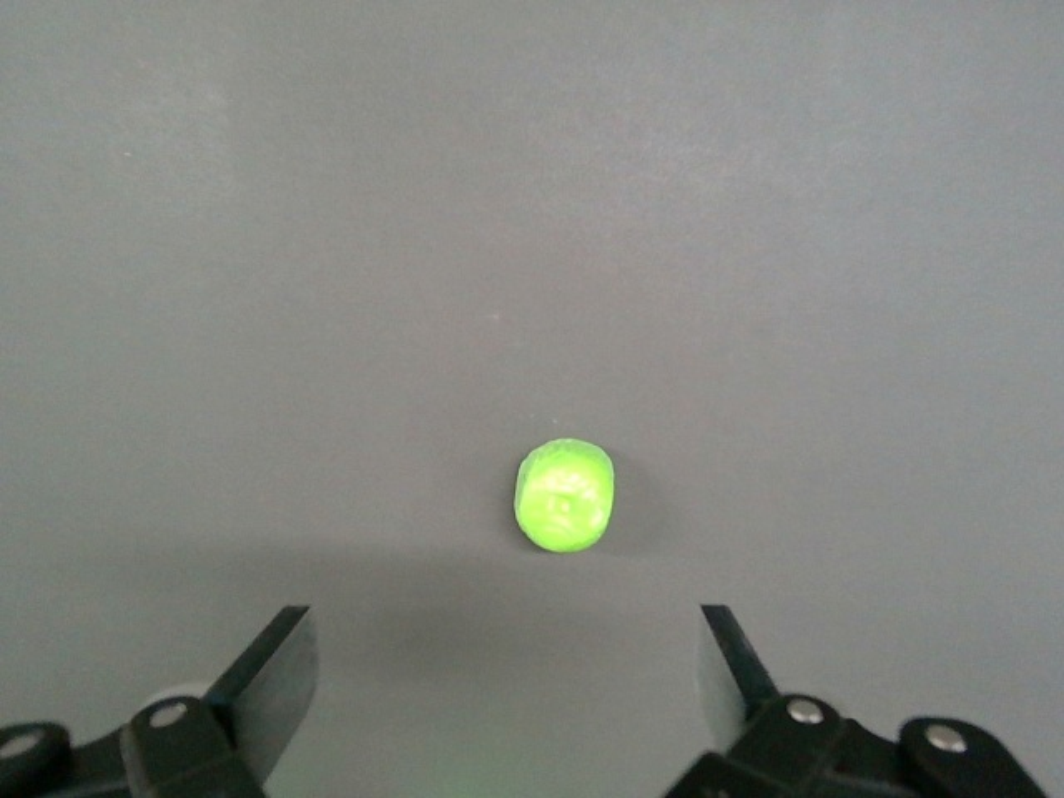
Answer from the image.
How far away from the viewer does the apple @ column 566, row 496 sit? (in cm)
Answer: About 39.9 centimetres from the camera.
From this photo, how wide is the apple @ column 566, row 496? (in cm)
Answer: The apple @ column 566, row 496: about 6.4 centimetres.
